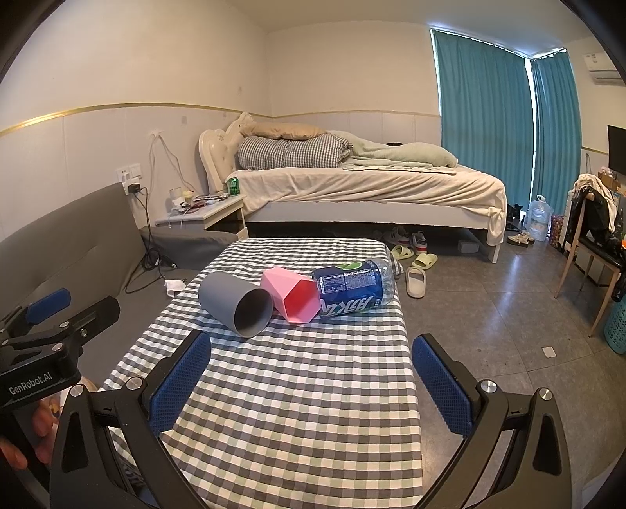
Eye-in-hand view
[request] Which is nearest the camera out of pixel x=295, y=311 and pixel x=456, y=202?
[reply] pixel x=295, y=311
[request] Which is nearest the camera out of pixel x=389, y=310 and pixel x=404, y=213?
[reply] pixel x=389, y=310
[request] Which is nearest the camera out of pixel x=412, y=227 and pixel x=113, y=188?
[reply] pixel x=113, y=188
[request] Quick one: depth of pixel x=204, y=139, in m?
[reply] 1.4
